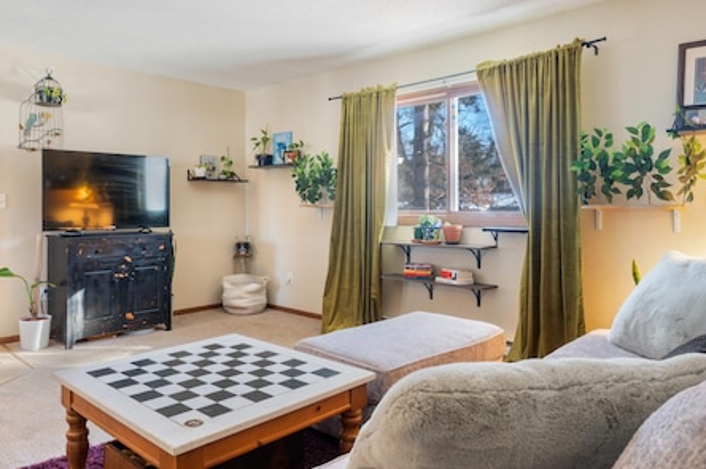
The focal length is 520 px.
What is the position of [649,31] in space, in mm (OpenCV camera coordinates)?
(1769, -1232, 3278)

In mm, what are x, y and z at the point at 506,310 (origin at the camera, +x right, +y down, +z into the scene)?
(1081, 538, 3926)

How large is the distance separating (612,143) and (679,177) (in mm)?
403

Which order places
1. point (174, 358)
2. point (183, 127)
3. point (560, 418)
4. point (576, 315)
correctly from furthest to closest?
point (183, 127) → point (576, 315) → point (174, 358) → point (560, 418)

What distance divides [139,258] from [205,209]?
120cm

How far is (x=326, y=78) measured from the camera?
4.97m

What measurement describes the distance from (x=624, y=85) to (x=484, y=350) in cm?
191

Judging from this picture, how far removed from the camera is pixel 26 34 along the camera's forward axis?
363 cm

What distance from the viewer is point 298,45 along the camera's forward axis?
4.15m

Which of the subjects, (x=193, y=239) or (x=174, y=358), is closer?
(x=174, y=358)

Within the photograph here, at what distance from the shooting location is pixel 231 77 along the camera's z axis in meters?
5.10

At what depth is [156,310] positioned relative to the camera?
4464mm

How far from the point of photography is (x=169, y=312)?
455 centimetres

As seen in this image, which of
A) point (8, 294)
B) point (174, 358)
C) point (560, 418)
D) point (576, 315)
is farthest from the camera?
point (8, 294)

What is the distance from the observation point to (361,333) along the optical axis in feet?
8.99

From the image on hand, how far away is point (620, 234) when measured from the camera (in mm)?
3466

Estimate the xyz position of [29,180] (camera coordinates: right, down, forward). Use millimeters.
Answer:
(-2688, -445, 4067)

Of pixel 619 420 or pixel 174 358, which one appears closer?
pixel 619 420

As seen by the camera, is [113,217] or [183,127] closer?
[113,217]

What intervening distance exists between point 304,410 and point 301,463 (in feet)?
1.45

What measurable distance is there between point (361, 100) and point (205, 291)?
2570mm

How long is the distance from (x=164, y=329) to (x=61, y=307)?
899mm

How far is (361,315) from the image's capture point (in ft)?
14.7
